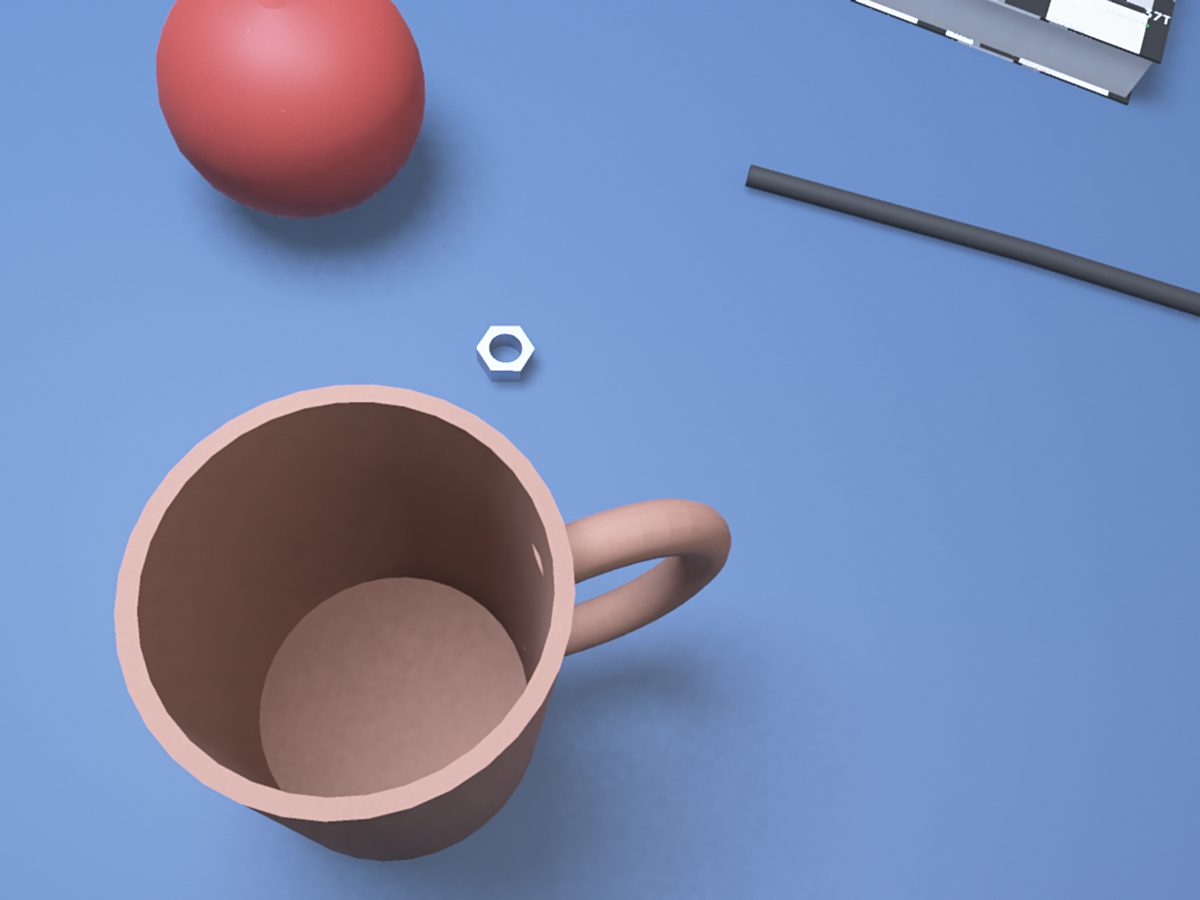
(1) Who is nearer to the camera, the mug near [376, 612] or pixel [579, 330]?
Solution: The mug near [376, 612]
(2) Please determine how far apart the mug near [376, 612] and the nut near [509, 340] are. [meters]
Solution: 0.079m
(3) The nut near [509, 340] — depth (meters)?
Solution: 0.281m
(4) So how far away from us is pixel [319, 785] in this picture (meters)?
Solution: 0.231m
